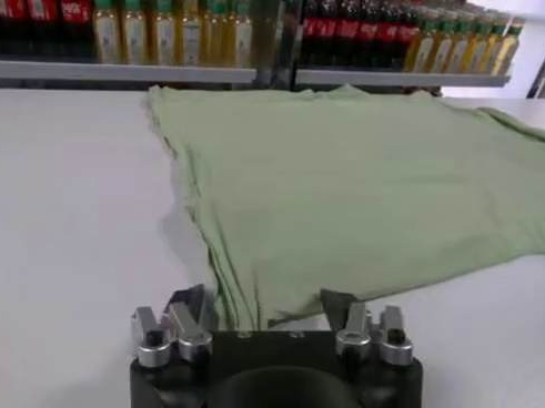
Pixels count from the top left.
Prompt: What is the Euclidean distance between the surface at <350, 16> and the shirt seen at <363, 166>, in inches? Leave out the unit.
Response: 34.3

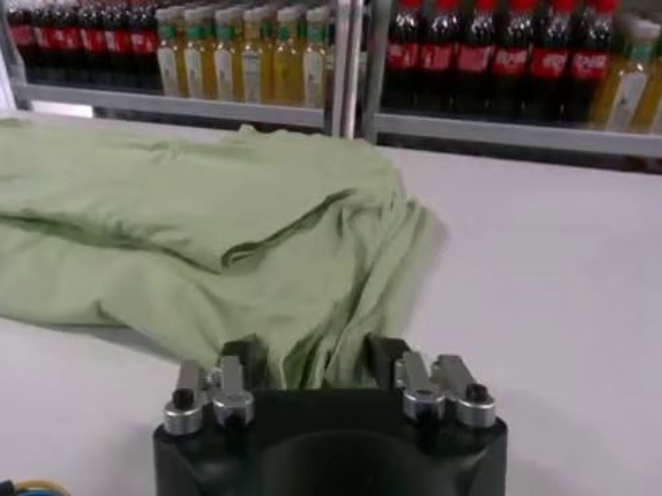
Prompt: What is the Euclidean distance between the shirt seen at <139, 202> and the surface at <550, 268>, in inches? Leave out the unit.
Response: 13.3

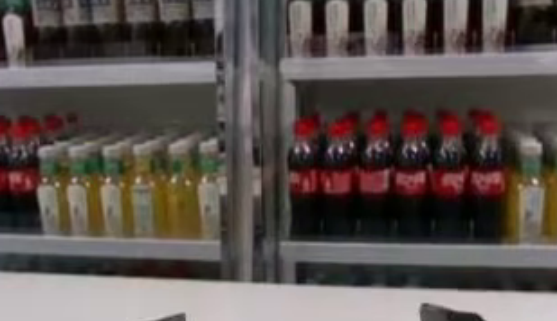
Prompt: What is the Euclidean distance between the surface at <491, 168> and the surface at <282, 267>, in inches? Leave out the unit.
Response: 17.6

